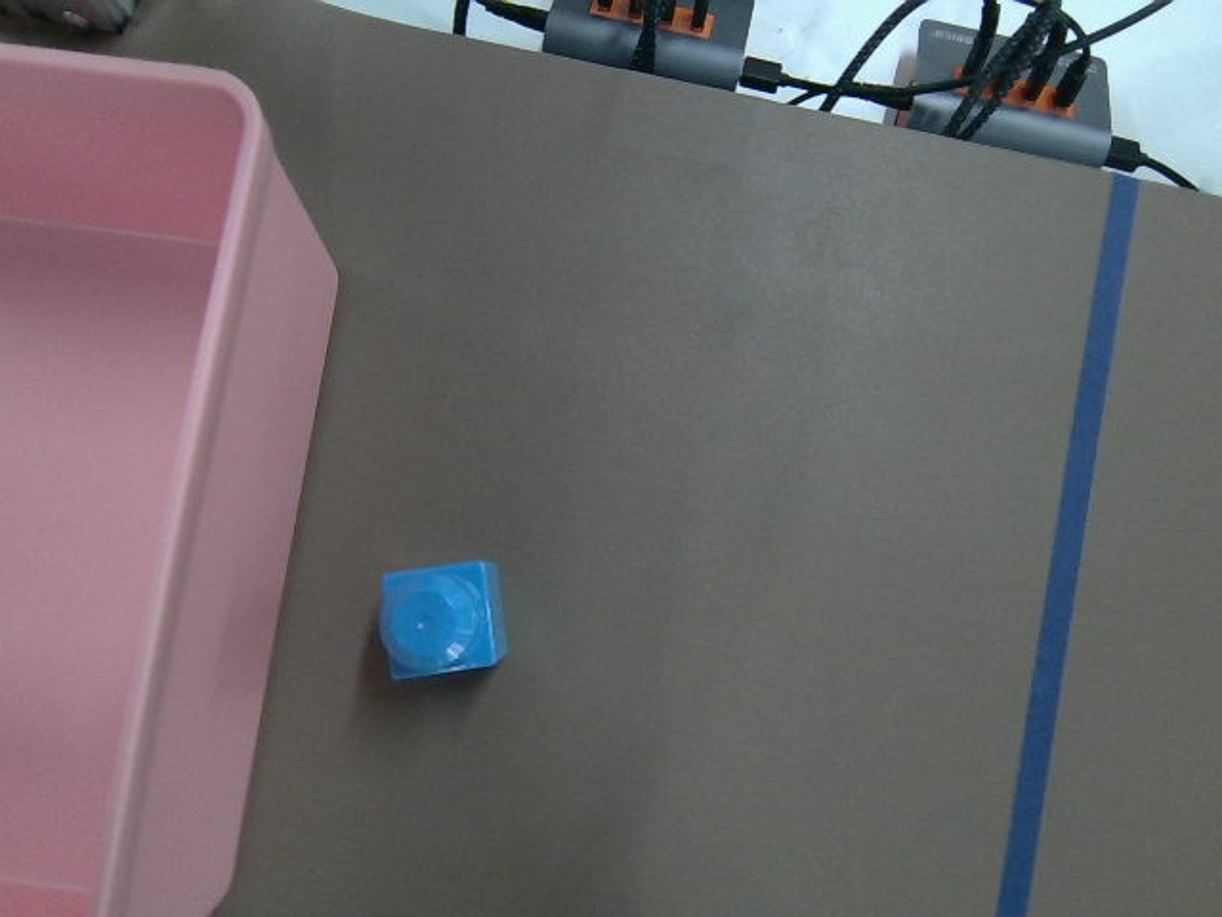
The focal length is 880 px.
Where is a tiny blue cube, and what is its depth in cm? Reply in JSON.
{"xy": [443, 621], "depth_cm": 24.6}
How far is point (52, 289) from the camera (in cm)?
31.2
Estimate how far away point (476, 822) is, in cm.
29.0
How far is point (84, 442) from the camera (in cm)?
30.4
